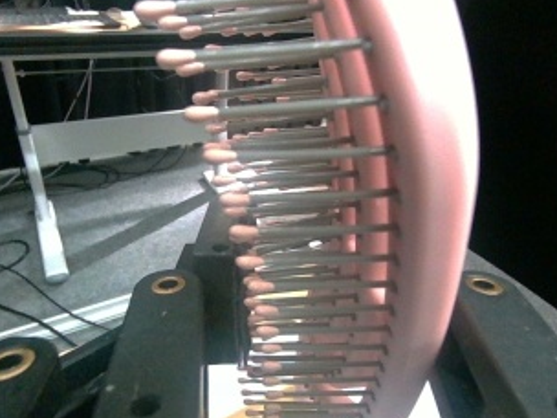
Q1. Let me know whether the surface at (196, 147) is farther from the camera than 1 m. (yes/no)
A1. Yes.

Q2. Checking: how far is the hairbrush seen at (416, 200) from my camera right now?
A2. Approximately 0.06 m.

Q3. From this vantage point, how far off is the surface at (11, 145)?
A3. Approximately 1.72 m.

